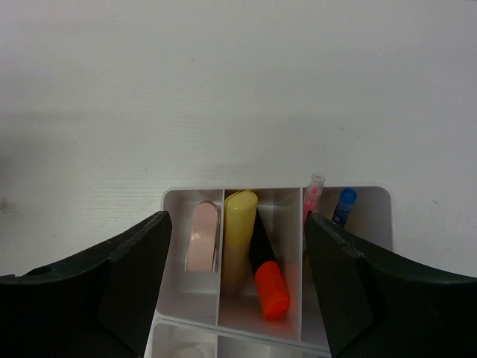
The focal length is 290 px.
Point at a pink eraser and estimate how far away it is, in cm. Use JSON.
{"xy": [202, 240], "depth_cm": 25.1}
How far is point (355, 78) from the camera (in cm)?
32.4
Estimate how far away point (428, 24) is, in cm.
33.8
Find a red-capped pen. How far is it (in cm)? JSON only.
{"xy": [270, 289], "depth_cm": 20.5}
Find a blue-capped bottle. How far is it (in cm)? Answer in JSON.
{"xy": [344, 203], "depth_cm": 18.3}
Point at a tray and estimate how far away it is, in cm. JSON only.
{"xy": [195, 192], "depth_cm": 23.0}
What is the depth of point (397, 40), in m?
0.33
